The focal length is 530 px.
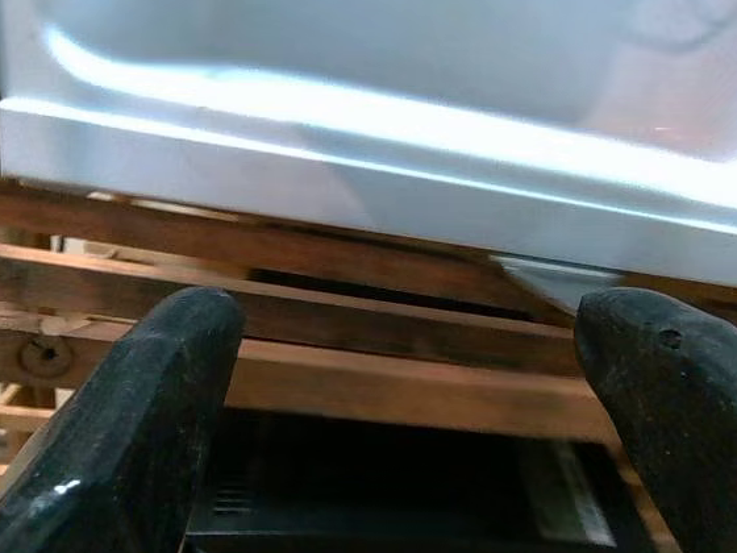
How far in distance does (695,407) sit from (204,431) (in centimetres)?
6.8

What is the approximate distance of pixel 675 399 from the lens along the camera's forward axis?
0.236ft

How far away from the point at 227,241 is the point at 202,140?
0.130 ft

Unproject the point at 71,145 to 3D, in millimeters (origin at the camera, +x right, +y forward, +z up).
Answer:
(-84, 149, 37)

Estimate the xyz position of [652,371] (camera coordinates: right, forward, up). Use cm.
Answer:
(4.1, 7.7, -1.4)

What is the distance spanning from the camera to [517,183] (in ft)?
0.552

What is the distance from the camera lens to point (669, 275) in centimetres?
18.8

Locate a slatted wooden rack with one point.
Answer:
(337, 328)

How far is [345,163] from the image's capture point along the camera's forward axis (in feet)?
0.517

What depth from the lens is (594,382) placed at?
96mm

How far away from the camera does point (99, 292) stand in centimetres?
19.3

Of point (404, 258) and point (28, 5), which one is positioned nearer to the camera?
point (28, 5)

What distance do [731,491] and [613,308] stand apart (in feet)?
0.104

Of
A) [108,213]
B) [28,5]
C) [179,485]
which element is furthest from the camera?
[108,213]

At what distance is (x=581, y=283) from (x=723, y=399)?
0.124 m

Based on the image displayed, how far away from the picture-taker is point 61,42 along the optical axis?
141 millimetres

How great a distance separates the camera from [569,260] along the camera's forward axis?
0.595 feet

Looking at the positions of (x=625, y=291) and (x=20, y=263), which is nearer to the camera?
(x=625, y=291)
